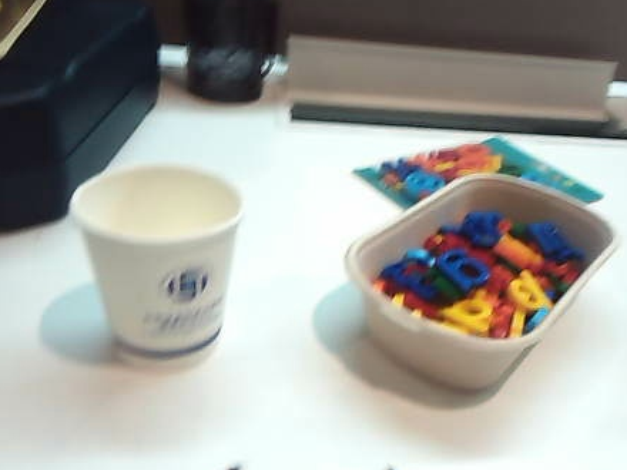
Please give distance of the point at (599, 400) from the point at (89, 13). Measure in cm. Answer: around 46.6 centimeters
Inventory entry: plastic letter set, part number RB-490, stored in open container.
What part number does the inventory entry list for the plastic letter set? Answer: The listed part number is RB-490.
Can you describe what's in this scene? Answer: A white table holds a paper cup with a printed logo and a beige container full of colorful plastic letters. Behind them are a flat packet of similar colorful pieces, a dark mug and a long pale strip-like object. A large black object sits at the left edge.
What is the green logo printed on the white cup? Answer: The logo is blue, not green.
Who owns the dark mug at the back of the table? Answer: The photo can't show that.
